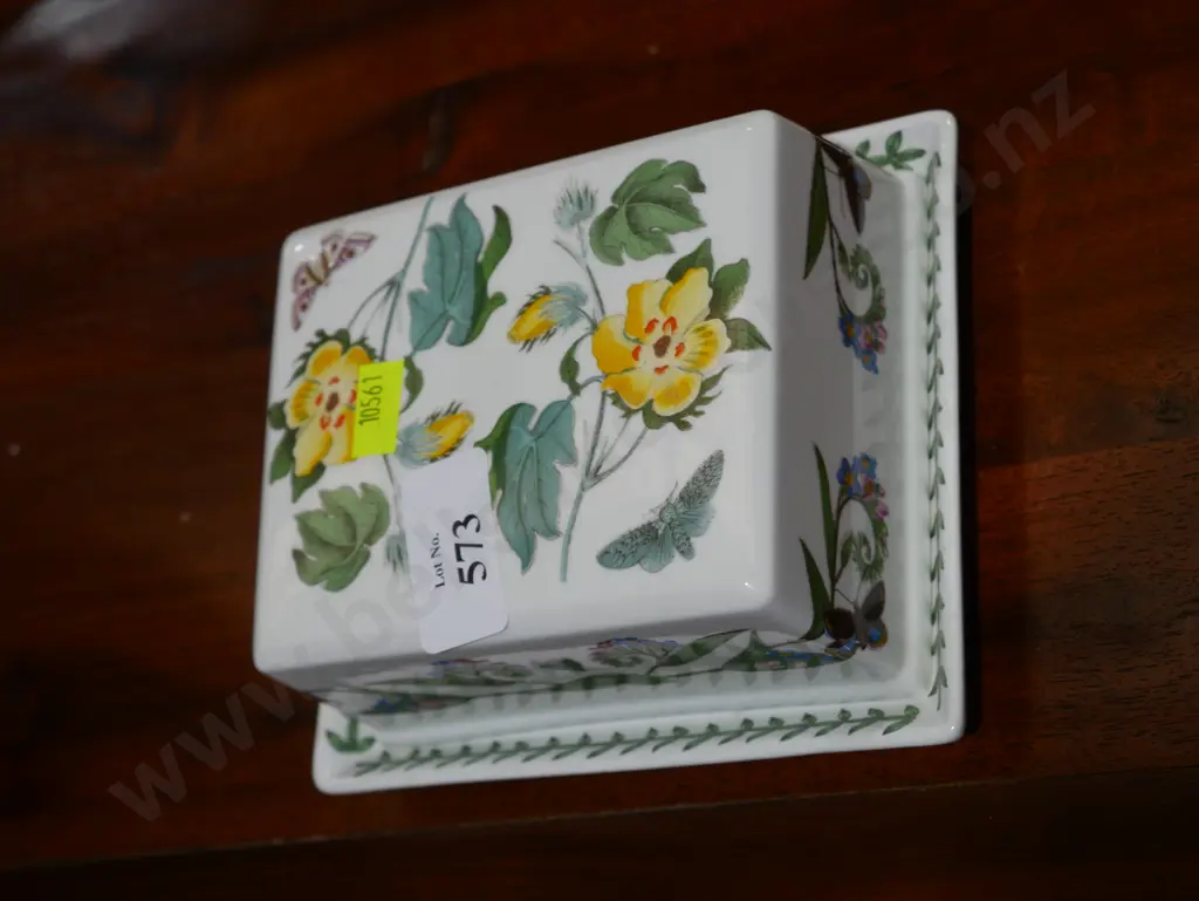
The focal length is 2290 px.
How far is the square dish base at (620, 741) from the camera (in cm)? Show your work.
Endpoints: (829, 133), (829, 752)
Real span ~ 16.8 cm
Apparent span = 752 - 133 = 619 px
Depth = focal length * real span / apparent span = 2290 * 16.8 / 619 = 62.2 cm
